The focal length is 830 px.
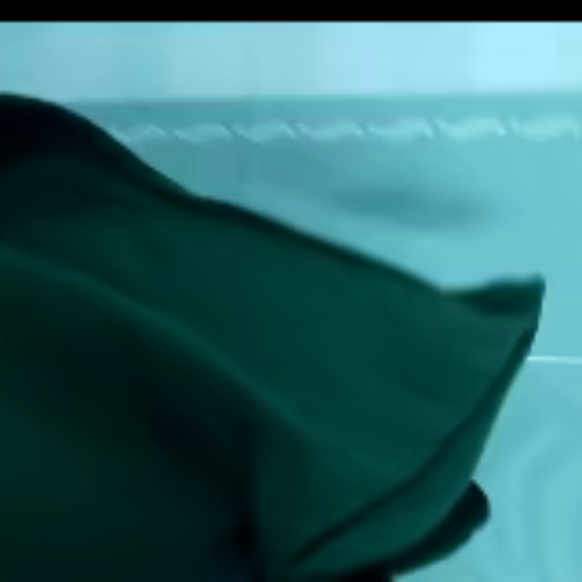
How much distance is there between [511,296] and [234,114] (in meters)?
0.174

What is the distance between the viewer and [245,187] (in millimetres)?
446

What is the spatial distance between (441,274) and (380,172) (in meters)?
0.062

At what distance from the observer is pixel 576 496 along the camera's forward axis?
385mm

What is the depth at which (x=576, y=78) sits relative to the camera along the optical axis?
0.424 meters

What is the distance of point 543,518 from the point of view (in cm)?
38.5

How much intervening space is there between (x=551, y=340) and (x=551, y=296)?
21mm

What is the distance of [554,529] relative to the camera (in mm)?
383

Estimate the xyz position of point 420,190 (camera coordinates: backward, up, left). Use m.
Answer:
(-0.428, 0.050, -0.065)

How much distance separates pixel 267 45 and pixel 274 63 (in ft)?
0.036

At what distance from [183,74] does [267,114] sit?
0.052 meters

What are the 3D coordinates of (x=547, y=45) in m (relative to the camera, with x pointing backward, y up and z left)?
(-0.431, 0.121, -0.127)

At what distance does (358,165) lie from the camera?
43.7 cm

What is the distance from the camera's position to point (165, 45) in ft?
1.522

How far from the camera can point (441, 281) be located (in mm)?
417

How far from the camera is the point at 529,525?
386 millimetres

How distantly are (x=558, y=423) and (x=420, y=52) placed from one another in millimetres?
200

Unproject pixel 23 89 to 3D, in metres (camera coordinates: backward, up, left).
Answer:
(-0.472, 0.111, 0.148)
